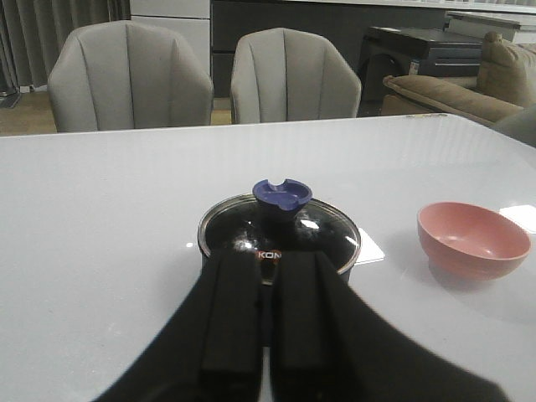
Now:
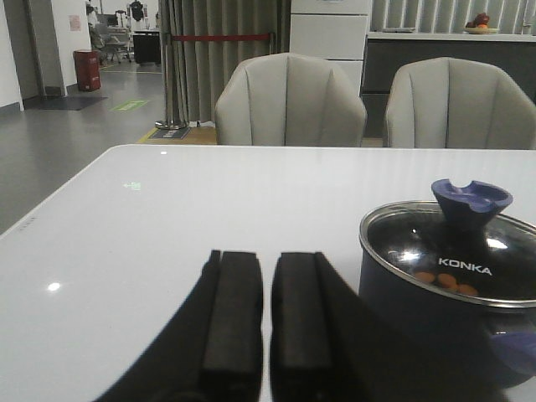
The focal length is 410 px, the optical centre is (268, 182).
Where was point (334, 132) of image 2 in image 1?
[183, 105]
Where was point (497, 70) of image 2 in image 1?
[325, 41]
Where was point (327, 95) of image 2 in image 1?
[173, 68]
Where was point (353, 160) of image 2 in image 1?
[200, 140]
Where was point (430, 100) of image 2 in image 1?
[271, 70]
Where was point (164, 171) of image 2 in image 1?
out of view
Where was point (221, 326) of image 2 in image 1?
on the gripper
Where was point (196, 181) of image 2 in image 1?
[31, 180]
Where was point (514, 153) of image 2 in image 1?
[336, 123]
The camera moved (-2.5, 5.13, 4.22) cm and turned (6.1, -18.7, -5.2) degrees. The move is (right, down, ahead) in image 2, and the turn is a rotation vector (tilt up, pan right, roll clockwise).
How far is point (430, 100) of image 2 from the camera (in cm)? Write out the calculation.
Same point in image 1: (271, 70)
Lens distortion: small
With the camera's turn undone = (271, 70) rotated by (-6.1, 18.7, 5.2) degrees = (417, 118)
Parallax in y = 118 - 100 = 18 px
Pixels from centre = 118 - 182 = -64 px
Depth = (focal length · move down - pixels from centre · move ahead) / parallax = (410 · 5.13 - (-64) · 4.22) / 18 = (2103.3 - (-270.08)) / 18 = 2373.38 / 18 = 131.9 cm
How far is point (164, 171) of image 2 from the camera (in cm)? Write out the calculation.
Same point in image 1: out of view, so can't triangulate
Depth ≈ 74.9 cm
